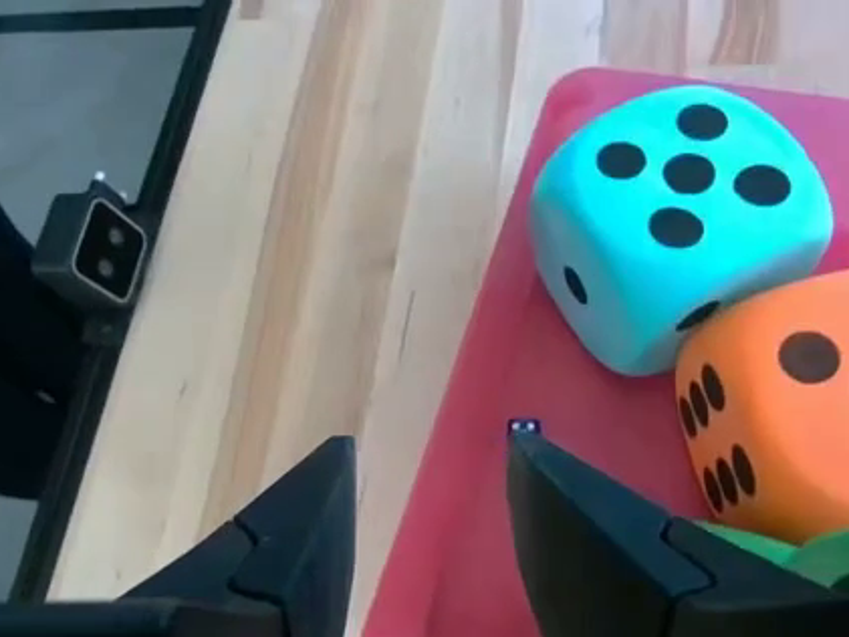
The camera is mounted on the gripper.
Q: To shift a zoomed-in viewing window from the orange die at column 847, row 394 over to the teal die at column 678, row 192, would the window move left or right?
A: left
Q: Scanning the photo from top to bottom, do you reach the teal die at column 678, row 192 before the orange die at column 847, row 394?
A: yes
Q: If you packed items into a bag while scanning the picture left to right, would the teal die at column 678, row 192 go in after the orange die at column 847, row 394?
A: no
Q: If pixel rows were numbered from the bottom of the photo upward, which of the orange die at column 847, row 394 or the teal die at column 678, row 192 would sit on a higher-numbered row?
A: the teal die
